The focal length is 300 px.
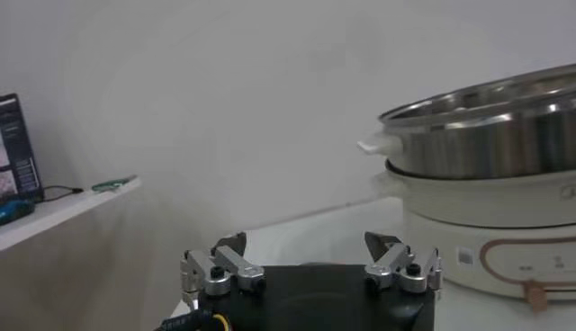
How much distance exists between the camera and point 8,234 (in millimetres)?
384

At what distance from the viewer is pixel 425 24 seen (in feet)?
2.126

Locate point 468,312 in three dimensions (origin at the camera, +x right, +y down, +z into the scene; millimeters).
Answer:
(197, 160, 325)

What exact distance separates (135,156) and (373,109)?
60.4cm

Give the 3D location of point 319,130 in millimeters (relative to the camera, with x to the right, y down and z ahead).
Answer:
(70, -90, 711)

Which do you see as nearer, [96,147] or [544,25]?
[544,25]

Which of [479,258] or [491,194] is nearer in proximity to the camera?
[491,194]

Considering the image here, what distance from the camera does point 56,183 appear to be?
30.78 inches

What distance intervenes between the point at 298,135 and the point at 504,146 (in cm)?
47.9

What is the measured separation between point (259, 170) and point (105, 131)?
40.6 centimetres

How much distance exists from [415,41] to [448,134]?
441 mm

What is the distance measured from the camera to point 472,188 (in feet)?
1.012

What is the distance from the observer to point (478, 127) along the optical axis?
0.940 ft

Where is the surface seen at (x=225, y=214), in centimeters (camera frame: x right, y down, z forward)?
(-17.0, 12.0, 76.8)

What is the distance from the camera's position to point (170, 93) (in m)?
0.718

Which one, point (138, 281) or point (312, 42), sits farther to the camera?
point (138, 281)

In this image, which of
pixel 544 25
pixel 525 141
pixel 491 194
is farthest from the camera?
pixel 544 25

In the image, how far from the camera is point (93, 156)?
0.762 metres

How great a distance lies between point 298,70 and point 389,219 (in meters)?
0.389

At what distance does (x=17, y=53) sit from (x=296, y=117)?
709 millimetres

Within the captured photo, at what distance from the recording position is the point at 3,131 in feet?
2.237

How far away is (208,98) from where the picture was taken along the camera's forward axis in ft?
2.345

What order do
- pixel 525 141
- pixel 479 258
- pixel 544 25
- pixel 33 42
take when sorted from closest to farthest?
pixel 525 141 < pixel 479 258 < pixel 544 25 < pixel 33 42
